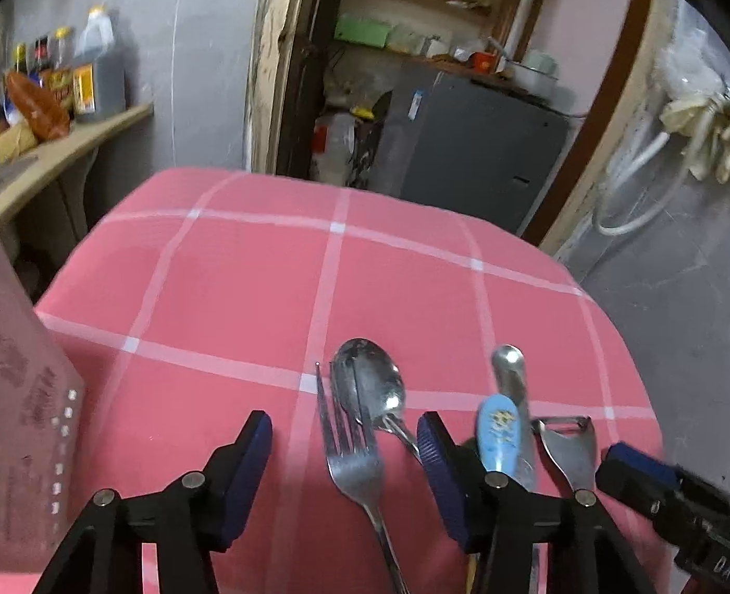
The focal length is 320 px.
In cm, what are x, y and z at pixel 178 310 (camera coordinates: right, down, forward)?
(-10.3, 0.5, 15.8)

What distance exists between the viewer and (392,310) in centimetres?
18.3

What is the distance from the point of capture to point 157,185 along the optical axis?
0.239 metres

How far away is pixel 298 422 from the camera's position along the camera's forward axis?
0.137m

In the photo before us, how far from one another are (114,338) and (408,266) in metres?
0.185

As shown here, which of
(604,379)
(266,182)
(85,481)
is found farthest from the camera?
(266,182)

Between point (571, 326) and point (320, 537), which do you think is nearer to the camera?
point (320, 537)

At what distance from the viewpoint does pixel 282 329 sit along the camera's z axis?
163mm

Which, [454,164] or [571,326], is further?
[454,164]

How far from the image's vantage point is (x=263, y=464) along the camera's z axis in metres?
0.100

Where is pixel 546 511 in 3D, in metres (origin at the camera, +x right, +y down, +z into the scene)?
(0.049, 0.053, 0.060)

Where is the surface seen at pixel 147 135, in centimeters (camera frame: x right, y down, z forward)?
(-43.3, -35.1, 48.8)

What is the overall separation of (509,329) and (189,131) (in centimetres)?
63.4

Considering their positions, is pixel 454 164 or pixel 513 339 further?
pixel 454 164

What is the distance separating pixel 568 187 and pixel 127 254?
2.736ft

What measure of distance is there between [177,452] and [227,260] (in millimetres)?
115

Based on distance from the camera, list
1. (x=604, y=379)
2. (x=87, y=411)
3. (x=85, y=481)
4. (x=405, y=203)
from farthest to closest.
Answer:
(x=405, y=203) > (x=604, y=379) > (x=87, y=411) > (x=85, y=481)

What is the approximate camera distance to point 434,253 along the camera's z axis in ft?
0.725

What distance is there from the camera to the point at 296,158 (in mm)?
1350

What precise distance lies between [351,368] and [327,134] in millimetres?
1401

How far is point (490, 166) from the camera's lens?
92.1 cm

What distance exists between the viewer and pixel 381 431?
14.1 cm

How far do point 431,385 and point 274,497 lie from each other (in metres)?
0.095
